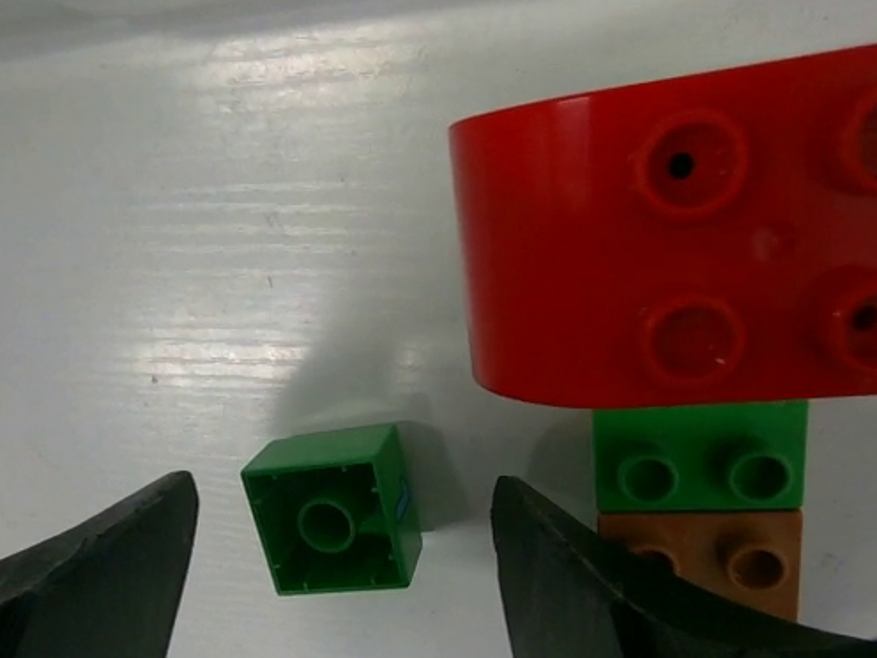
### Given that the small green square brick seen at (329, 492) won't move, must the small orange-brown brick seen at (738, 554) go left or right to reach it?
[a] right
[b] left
b

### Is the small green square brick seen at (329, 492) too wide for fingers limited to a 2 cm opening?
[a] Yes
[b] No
a

